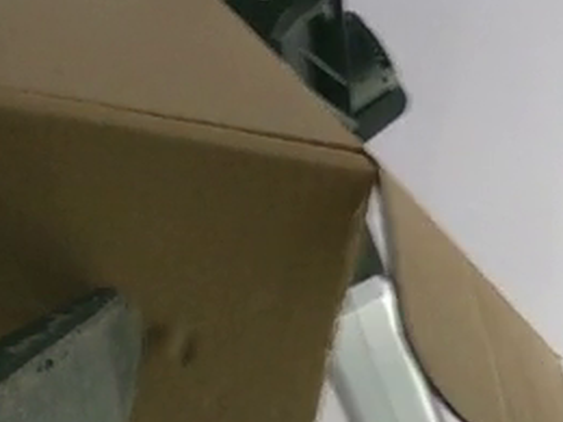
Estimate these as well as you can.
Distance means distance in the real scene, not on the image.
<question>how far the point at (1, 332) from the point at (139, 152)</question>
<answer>About 1.4 inches, straight-line.</answer>
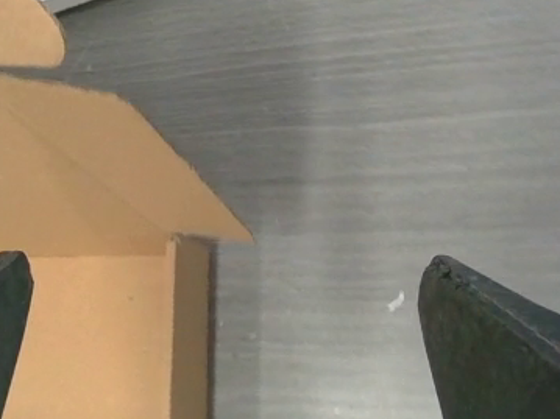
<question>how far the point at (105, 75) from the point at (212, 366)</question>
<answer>About 8.4 inches, straight-line.</answer>
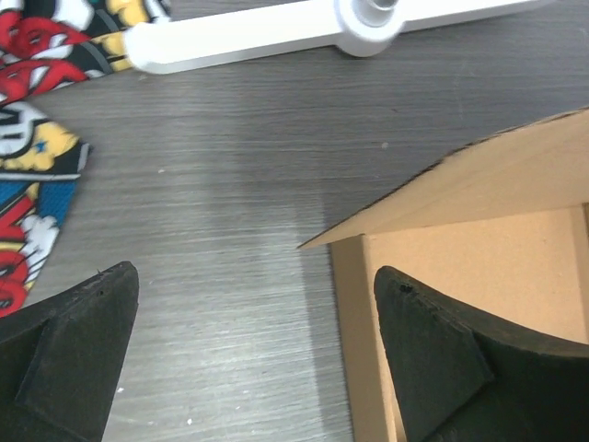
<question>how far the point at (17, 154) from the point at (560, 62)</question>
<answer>About 18.8 inches, straight-line.</answer>
